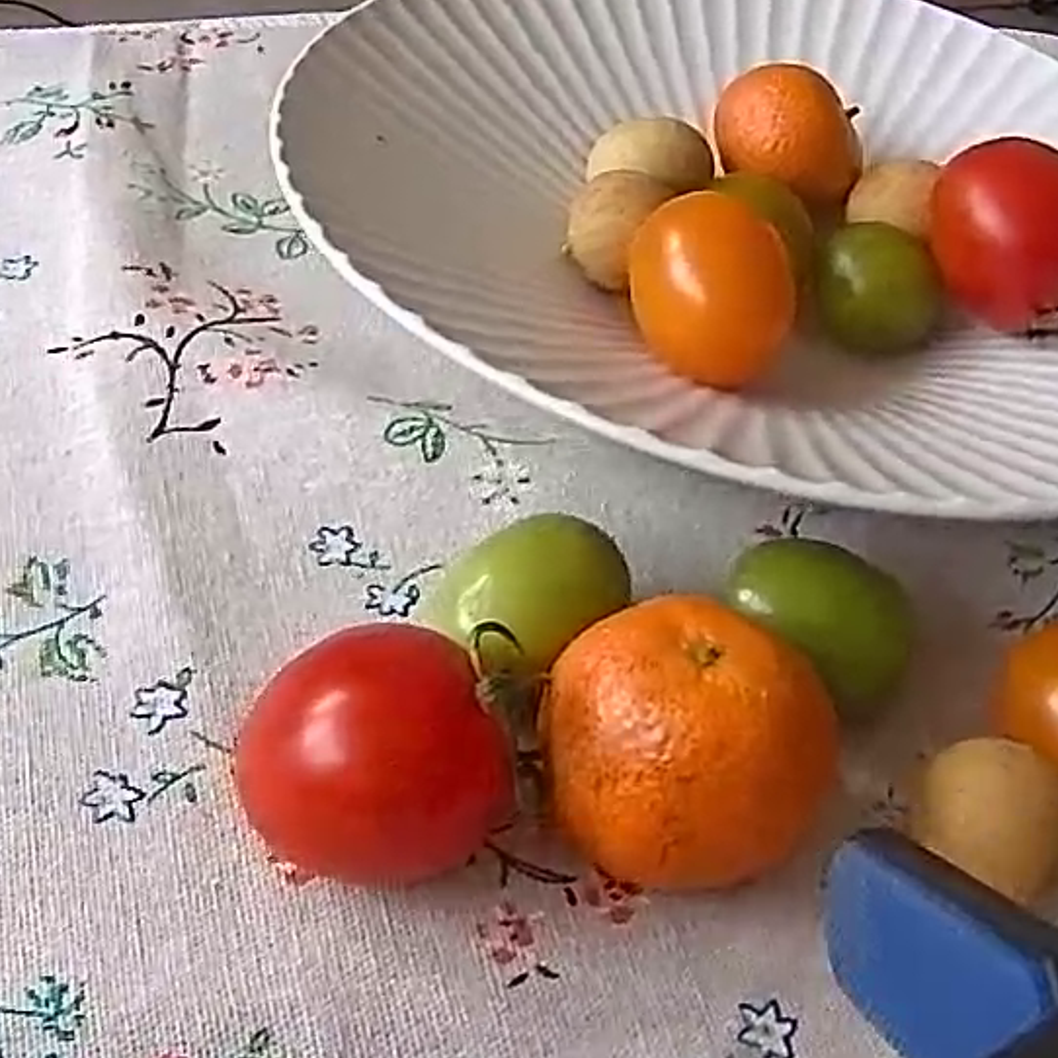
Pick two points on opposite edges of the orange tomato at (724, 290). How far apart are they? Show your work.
Actual span ≈ 3.1 cm
Endpoints: (627, 290), (799, 290)
Apparent span = 799 − 627 = 172 px
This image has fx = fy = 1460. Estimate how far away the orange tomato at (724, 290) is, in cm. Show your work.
Distance from the camera = focal length × actual span / apparent span = 1460 × 3.1 / 172 = 26.3 cm
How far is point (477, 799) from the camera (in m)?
0.183
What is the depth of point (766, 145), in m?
0.289
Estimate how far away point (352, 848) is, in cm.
18.3
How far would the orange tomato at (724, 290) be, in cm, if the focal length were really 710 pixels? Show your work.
Distance from the camera = focal length × actual span / apparent span = 710 × 3.1 / 172 = 12.8 cm
